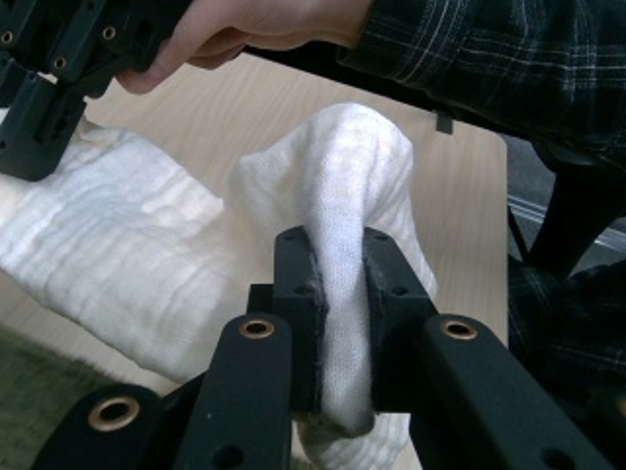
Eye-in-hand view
Prompt: quick q: the surface at (568, 273) farther from cam than the surface at (267, 349)? True or false?
Response: true

Prompt: Is the camera more than 14 cm away from the plaid sleeve at (544, 67)? True or false?
Response: true

Prompt: Of the surface at (386, 190) and the surface at (149, 132), which sits deeper in the scene?
Response: surface at (149, 132)

Prompt: Say which is nearer to the lens: the surface at (26, 28) or the surface at (621, 329).
Response: surface at (26, 28)

Prompt: At what distance from the camera does the surface at (220, 118) appear, in cm? Number only.
Response: 49.3

Prompt: What's the as-the-crow-flies distance from the plaid sleeve at (544, 67) to the surface at (220, 118), in cm? Number only.
Response: 35.7

Prompt: What's the distance between the surface at (386, 190) and the surface at (26, 28), in cm? Number only.
Response: 15.3

